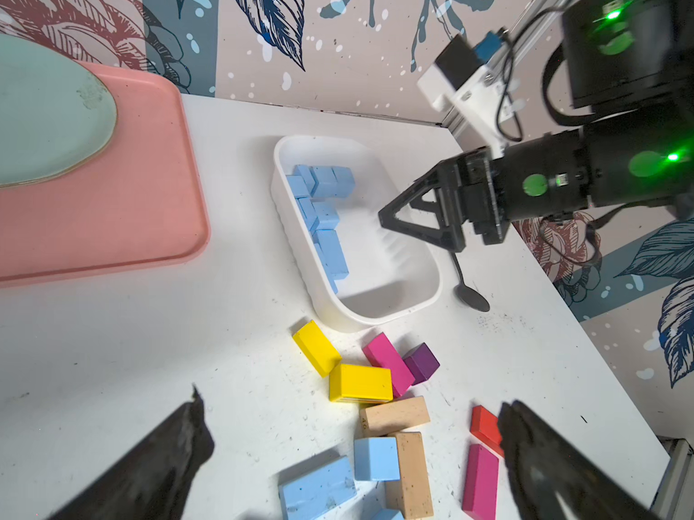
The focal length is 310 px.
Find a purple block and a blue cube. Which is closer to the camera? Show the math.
Purple block: at (420, 360), depth ≈ 34.0 cm
Blue cube: at (377, 466), depth ≈ 26.3 cm
Comparison: 26.3 < 34.0
Answer: blue cube
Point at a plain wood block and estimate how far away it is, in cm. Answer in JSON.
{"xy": [393, 416], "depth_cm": 30.8}
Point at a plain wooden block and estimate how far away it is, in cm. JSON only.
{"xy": [408, 492], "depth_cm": 26.3}
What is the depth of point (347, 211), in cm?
45.0
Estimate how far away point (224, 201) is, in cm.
36.8
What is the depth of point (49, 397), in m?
0.219
